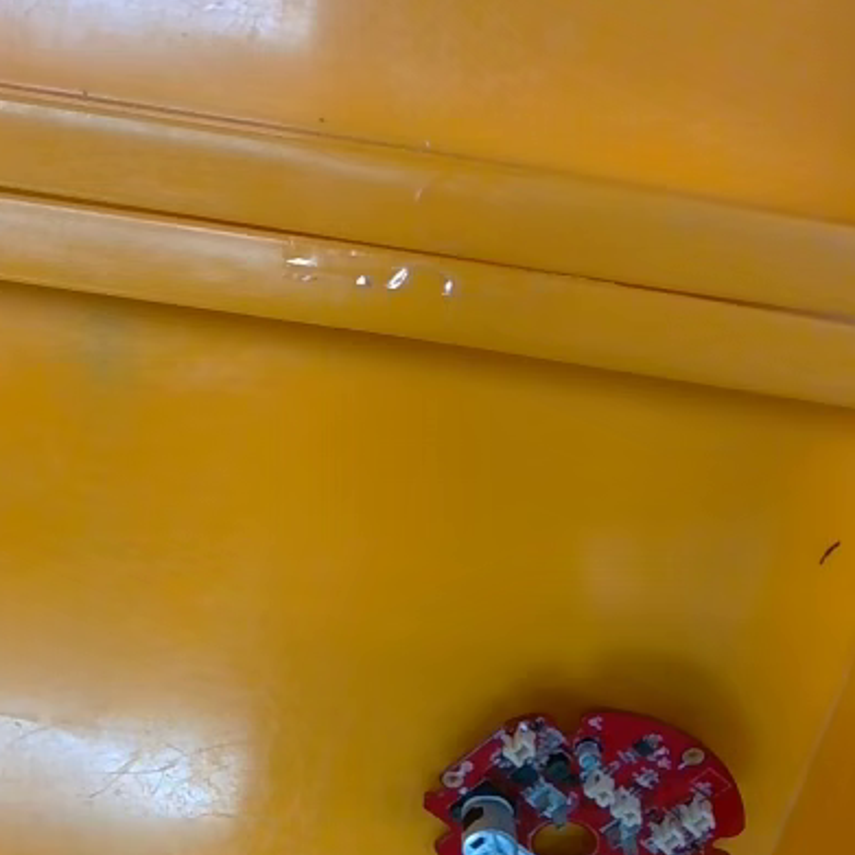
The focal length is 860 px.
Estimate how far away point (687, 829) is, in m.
0.25
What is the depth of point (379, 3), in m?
0.20
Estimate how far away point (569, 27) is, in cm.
19.6
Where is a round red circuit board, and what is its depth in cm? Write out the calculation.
Position in the image: (582, 814)
Edges: (438, 784), (726, 852)
Span in the image = √((726 − 438)² + (852 − 784)²) = 296 px
Actual span ≈ 9.1 cm
Distance = focal length × actual span ÷ span in the image = 860 × 9.1 ÷ 296 = 26.4 cm
